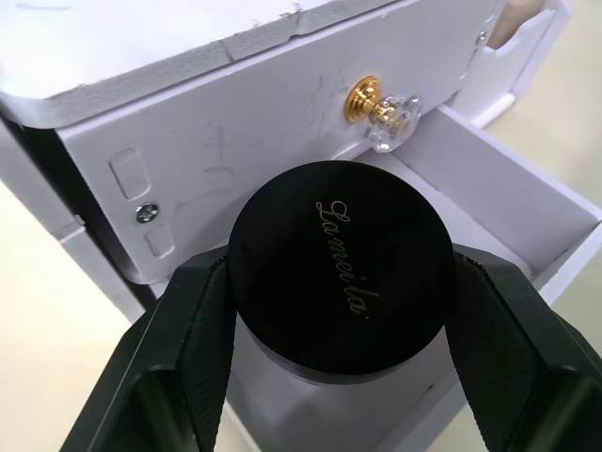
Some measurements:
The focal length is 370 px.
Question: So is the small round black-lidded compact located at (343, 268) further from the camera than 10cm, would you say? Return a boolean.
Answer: false

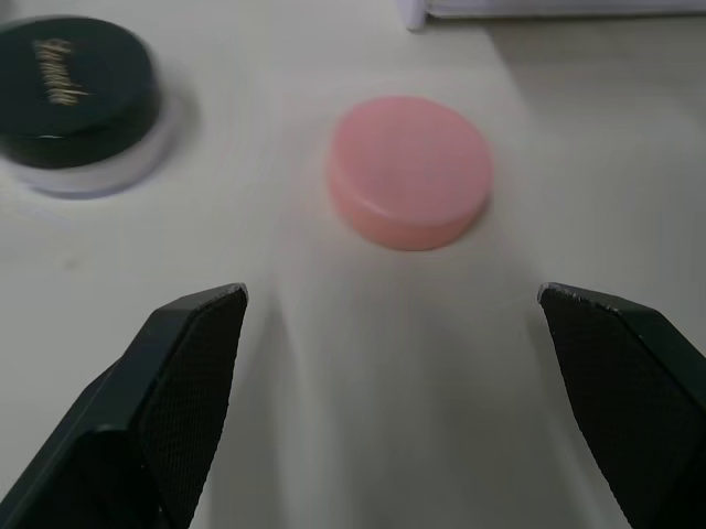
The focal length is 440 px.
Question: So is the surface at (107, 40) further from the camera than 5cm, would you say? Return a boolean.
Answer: true

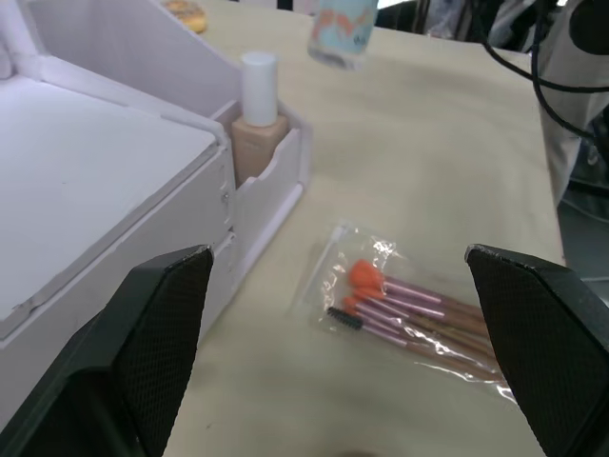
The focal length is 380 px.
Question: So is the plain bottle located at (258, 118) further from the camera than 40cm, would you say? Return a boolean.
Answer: false

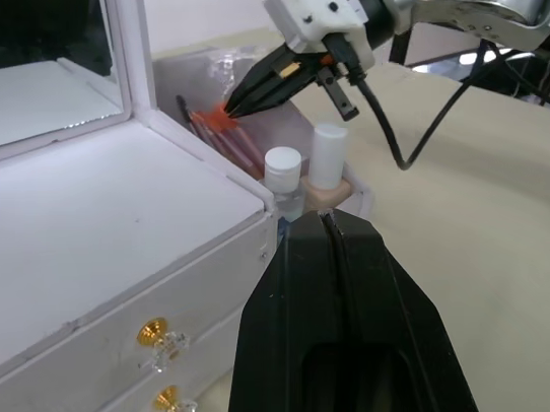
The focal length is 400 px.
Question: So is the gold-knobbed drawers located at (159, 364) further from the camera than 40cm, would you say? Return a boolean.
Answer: false

